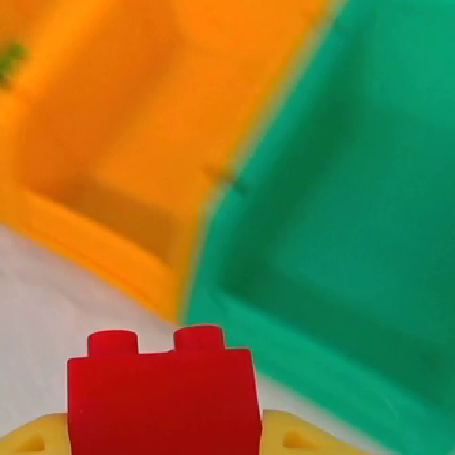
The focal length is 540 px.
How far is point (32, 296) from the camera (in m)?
0.31
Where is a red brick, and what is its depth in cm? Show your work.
Position in the image: (162, 408)
Edge pixels: (67, 409), (256, 393)
Size in the image = √((256 − 67)² + (409 − 393)²) = 190 px
Real size ≈ 3.1 cm
Depth = focal length × real size / size in the image = 540 × 3.1 / 190 = 8.8 cm
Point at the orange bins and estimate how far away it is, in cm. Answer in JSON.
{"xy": [94, 232], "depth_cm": 26.2}
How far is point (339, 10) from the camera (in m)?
0.24
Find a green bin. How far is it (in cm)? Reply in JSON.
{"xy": [408, 232], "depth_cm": 26.7}
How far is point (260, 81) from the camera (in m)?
0.32
